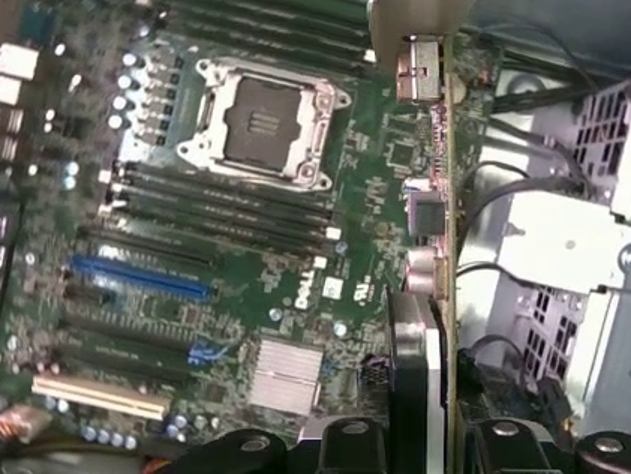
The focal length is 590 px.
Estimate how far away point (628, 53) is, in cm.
35.2
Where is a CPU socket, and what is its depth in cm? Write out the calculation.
Location: (264, 116)
Opposite edges: (200, 110), (326, 138)
Apparent size = sqrt((326 - 200)^2 + (138 - 110)^2) = 129 px
True size: about 8.4 cm
Distance = focal length * true size / apparent size = 590 * 8.4 / 129 = 38.4 cm
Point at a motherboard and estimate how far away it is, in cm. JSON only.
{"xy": [221, 168], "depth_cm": 38.5}
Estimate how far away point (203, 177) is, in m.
0.385
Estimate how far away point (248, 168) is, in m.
0.385
